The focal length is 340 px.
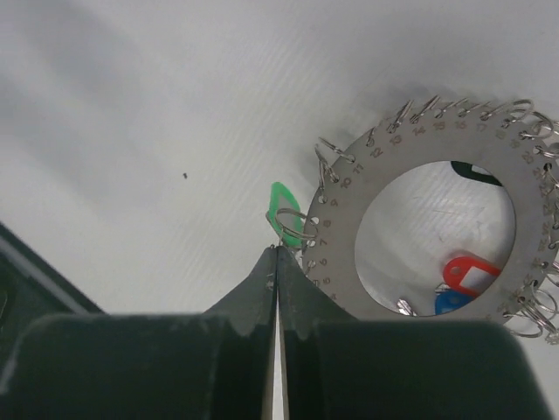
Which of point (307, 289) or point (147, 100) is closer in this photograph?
point (307, 289)

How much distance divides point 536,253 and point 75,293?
0.35m

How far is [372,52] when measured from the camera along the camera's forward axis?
18.6 cm

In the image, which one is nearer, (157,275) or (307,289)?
(307,289)

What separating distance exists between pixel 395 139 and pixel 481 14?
0.07 metres

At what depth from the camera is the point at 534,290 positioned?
0.18 metres

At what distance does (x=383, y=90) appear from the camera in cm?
18.9

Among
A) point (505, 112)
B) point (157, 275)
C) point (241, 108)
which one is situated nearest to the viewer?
point (505, 112)

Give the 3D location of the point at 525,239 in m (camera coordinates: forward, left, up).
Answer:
(0.180, -0.130, -0.013)

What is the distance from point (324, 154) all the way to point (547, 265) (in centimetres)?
13.4

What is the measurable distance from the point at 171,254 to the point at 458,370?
9.86 inches

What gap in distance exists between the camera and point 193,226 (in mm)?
248

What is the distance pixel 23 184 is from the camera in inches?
11.40

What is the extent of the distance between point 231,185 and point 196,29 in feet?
0.33

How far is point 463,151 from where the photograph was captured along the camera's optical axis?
17.3 cm

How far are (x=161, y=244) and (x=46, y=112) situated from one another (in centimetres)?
13.7

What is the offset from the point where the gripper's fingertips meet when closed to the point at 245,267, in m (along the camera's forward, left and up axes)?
(0.093, 0.023, -0.020)

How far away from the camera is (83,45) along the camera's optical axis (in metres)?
0.24

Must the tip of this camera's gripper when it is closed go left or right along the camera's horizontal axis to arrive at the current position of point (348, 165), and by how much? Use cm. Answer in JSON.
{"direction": "right", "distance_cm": 3.7}

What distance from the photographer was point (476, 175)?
0.18 m

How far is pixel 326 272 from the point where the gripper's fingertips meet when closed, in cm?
5.0

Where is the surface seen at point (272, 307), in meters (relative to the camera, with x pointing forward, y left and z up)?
(0.086, 0.002, -0.023)

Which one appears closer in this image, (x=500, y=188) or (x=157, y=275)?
(x=500, y=188)

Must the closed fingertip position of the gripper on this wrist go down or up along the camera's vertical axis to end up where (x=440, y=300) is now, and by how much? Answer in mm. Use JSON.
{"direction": "down", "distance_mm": 34}

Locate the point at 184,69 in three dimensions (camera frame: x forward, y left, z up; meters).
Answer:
(0.220, 0.062, 0.094)

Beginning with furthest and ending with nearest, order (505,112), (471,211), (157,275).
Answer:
(157,275) → (471,211) → (505,112)

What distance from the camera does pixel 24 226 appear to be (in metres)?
0.30
